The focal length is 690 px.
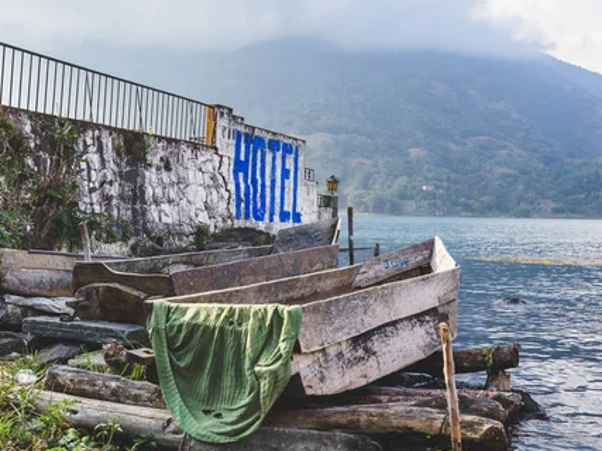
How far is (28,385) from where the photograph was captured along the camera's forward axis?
221 inches

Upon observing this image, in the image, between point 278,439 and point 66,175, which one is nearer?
point 278,439

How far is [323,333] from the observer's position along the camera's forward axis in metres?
5.36

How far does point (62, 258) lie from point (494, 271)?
27760 mm

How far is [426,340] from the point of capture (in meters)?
7.11

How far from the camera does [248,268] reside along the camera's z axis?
8.75 metres

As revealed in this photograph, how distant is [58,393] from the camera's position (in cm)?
553

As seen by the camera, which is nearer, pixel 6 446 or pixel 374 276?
pixel 6 446

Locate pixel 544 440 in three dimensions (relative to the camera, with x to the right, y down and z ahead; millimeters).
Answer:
(2804, 2476, 8158)

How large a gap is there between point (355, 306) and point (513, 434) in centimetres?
359

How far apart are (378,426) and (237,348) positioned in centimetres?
120

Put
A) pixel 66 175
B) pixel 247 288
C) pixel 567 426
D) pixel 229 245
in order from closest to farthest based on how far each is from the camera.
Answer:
pixel 247 288
pixel 567 426
pixel 66 175
pixel 229 245

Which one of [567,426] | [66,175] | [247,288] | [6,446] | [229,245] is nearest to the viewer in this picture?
[6,446]

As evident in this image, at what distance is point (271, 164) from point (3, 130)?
9.34 metres

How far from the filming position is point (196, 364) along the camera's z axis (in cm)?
528

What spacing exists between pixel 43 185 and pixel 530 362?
9402 millimetres

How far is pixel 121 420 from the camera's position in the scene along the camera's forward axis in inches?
203

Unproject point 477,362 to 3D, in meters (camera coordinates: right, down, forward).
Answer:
(2.11, 1.65, 8.44)

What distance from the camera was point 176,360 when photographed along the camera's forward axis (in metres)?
5.33

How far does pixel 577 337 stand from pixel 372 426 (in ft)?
40.1

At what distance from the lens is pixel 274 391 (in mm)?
4871

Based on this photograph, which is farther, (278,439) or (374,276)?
(374,276)

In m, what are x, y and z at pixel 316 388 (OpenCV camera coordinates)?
(0.12, 1.25, 5.32)
